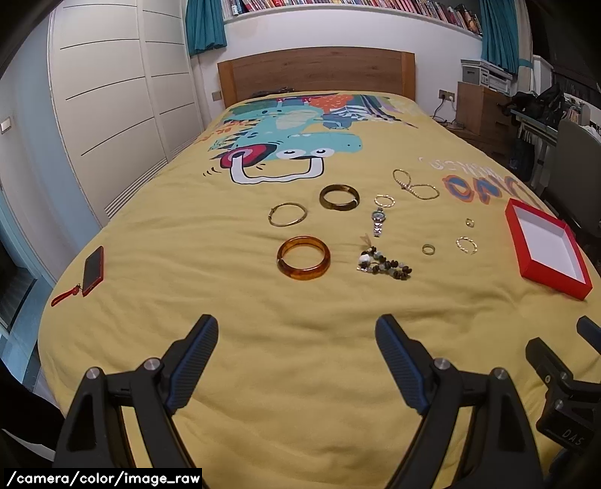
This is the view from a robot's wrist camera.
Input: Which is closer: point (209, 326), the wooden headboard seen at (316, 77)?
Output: point (209, 326)
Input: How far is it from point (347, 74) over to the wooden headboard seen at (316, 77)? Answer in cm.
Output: 24.6
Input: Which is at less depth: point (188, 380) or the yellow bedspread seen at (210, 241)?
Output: point (188, 380)
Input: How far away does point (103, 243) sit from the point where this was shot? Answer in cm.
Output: 47.1
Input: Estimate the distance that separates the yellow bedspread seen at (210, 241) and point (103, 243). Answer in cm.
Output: 39.4
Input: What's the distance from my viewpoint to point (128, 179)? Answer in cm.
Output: 95.6
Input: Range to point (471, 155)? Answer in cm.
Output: 61.1
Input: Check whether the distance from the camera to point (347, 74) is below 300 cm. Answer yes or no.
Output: Yes
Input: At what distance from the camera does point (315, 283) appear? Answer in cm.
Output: 29.6
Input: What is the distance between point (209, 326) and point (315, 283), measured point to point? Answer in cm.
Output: 20.6
